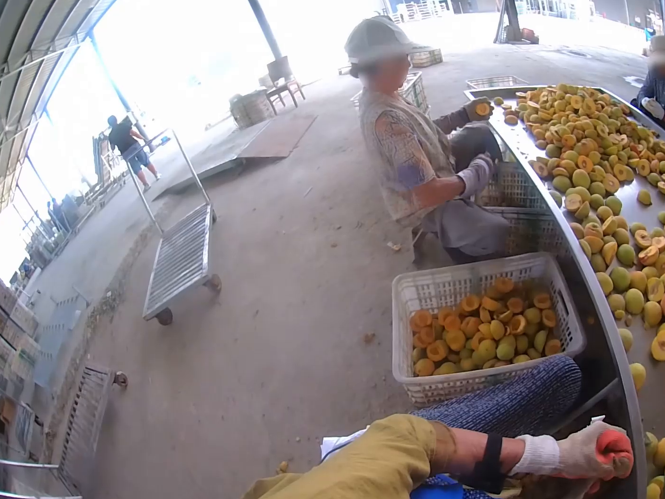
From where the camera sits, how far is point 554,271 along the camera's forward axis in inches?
26.57

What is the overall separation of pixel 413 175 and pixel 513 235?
51.9 centimetres

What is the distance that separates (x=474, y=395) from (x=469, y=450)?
0.618ft

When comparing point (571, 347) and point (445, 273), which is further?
point (445, 273)

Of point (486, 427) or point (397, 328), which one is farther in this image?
point (397, 328)

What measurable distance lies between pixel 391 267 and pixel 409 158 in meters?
0.629

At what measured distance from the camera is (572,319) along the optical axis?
55.0 cm

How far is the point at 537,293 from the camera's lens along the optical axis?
77.6cm

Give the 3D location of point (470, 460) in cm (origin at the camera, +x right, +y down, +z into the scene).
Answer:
(16.6, 26.5, 26.2)

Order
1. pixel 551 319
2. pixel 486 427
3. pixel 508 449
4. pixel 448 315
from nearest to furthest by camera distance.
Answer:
pixel 508 449 < pixel 486 427 < pixel 551 319 < pixel 448 315

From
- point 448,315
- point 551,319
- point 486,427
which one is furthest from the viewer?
point 448,315

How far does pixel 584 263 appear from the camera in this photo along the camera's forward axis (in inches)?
18.06

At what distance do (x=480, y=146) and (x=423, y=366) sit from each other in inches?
35.10

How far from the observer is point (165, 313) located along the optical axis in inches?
61.27

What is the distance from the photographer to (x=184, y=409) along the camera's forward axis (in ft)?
3.560

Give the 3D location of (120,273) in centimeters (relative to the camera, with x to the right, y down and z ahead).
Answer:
(-222.4, 22.9, 243.3)

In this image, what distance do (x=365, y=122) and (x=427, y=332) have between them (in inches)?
27.81

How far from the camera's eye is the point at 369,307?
116.7 centimetres

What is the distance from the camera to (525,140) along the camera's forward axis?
946mm

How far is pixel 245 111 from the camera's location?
3.930 metres

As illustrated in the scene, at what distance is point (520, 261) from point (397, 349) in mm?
445

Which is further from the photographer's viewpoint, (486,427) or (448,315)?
(448,315)

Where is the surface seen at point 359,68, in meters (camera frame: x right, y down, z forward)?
(0.059, -0.459, 0.633)
